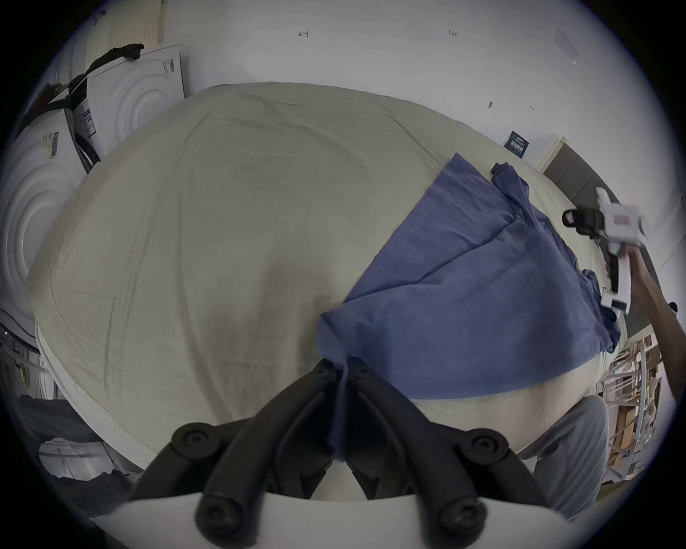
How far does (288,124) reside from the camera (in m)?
0.276

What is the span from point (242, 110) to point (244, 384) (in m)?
0.497

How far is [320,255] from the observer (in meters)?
0.157

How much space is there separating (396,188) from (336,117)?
249 millimetres

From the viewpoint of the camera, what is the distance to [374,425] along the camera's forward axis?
6.5 centimetres

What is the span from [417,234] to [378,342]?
0.113m

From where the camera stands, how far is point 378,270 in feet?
0.521

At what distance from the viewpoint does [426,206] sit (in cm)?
21.0

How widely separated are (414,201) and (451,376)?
0.185 meters

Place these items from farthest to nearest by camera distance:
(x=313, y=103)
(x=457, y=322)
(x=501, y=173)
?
(x=313, y=103)
(x=501, y=173)
(x=457, y=322)

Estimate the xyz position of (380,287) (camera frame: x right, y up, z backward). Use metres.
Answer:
(0.028, -0.009, -0.151)

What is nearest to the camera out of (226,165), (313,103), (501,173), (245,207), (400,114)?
(245,207)

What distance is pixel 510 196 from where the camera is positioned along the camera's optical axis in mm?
271

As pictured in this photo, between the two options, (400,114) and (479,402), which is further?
(400,114)

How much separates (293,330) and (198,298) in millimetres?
76

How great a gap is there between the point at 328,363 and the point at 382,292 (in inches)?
2.55

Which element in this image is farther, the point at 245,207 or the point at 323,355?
the point at 245,207

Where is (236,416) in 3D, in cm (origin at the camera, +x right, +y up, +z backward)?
(-6.5, -8.5, -9.2)

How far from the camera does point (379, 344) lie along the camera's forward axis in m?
0.127

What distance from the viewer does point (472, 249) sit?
0.185 m

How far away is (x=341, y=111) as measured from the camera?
353 mm

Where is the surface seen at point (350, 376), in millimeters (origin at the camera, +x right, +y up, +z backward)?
(3, -48, -88)

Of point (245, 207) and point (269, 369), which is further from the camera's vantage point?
point (245, 207)
